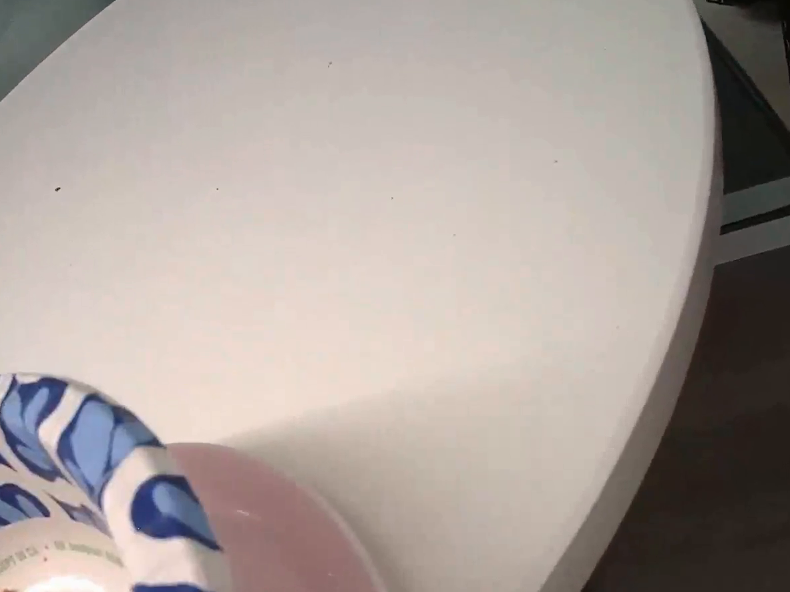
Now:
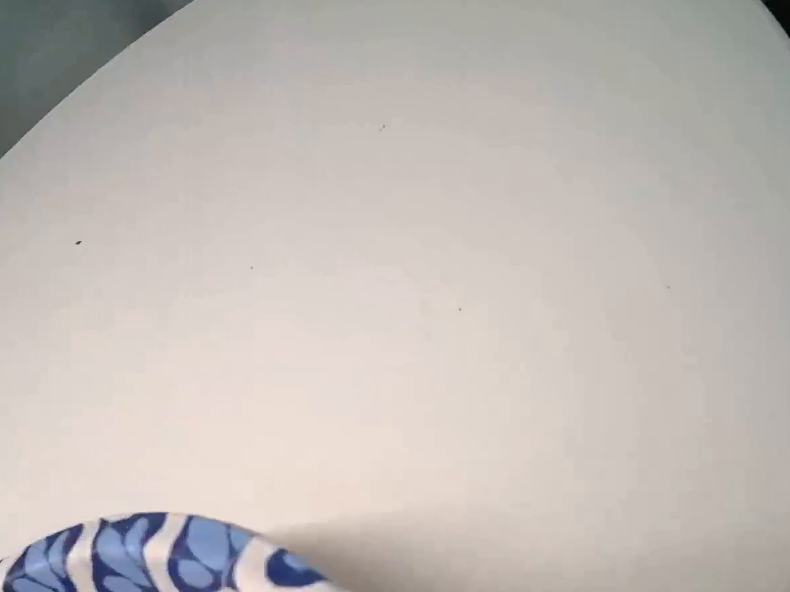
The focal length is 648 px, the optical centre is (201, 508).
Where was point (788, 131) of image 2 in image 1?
[662, 30]
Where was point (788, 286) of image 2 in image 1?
[654, 143]
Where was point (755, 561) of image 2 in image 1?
[624, 337]
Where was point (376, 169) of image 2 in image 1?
[324, 96]
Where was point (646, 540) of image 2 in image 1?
[538, 337]
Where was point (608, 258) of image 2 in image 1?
[510, 141]
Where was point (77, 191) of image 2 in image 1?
[54, 147]
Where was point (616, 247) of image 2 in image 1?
[518, 132]
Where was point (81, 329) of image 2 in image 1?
[65, 260]
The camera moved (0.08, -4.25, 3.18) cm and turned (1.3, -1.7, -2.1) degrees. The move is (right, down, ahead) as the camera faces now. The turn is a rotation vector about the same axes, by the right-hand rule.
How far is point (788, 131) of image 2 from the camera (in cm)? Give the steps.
In image 1: (662, 30)
Lens distortion: too large to triangulate
Depth by eye ≈ 13.8 cm
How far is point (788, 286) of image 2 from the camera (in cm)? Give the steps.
In image 1: (654, 143)
Lens distortion: too large to triangulate
Depth by eye ≈ 12.3 cm
